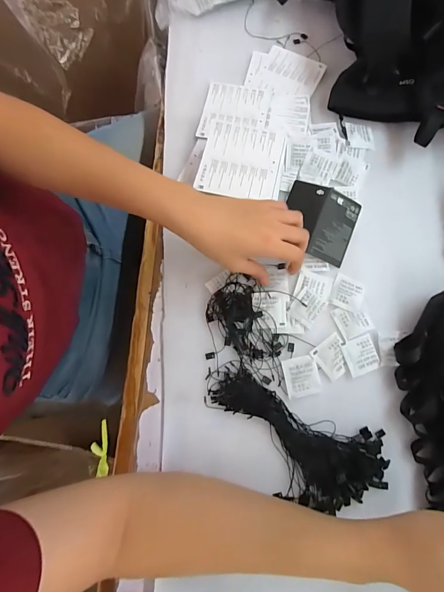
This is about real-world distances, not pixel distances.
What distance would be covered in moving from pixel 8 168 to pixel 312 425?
0.39 meters

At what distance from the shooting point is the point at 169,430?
14.41 inches

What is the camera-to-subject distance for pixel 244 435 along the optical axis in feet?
1.16

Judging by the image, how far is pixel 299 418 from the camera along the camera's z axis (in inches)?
13.86

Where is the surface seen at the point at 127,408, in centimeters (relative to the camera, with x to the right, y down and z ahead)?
(-9.6, 12.2, 38.8)

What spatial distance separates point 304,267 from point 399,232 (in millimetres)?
137

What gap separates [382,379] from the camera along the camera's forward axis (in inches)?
13.78

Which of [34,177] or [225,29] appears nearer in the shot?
[34,177]

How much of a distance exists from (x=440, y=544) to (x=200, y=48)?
672 millimetres

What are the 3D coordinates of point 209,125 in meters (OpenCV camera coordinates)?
(-0.011, -0.237, 0.451)

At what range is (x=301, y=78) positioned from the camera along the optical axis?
0.46 m

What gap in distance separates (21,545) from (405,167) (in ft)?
1.73

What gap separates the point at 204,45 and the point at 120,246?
13.55 inches

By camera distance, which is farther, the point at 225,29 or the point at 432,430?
the point at 225,29

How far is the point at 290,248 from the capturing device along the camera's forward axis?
34.4 centimetres

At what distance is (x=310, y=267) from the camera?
39.0 cm

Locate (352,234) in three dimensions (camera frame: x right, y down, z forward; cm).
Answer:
(17.2, -7.9, 39.1)

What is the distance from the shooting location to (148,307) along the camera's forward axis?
1.356 feet

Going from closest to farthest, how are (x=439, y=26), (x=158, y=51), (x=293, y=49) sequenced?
(x=439, y=26) → (x=293, y=49) → (x=158, y=51)

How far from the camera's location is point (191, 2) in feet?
1.64

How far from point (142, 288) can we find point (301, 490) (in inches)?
11.24

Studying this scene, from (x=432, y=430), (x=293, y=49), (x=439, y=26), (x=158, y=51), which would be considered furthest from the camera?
(x=158, y=51)

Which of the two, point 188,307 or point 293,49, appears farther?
point 293,49
